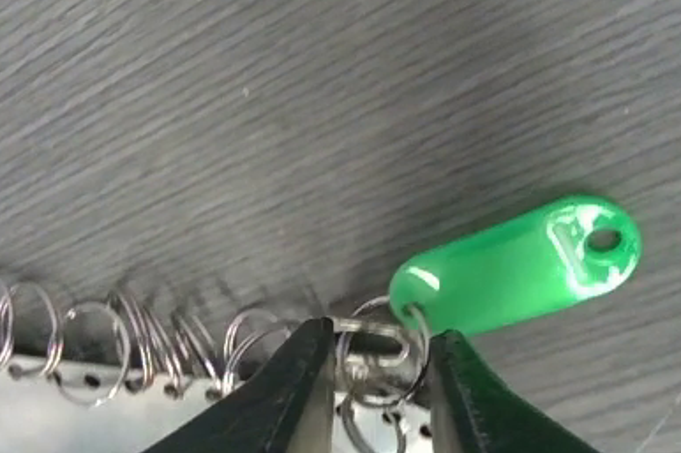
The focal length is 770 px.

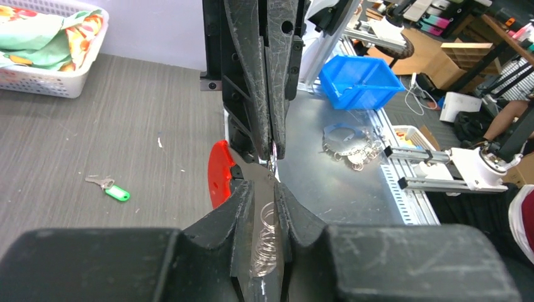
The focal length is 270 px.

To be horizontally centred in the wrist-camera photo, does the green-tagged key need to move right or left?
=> Right
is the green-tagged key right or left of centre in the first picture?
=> Right
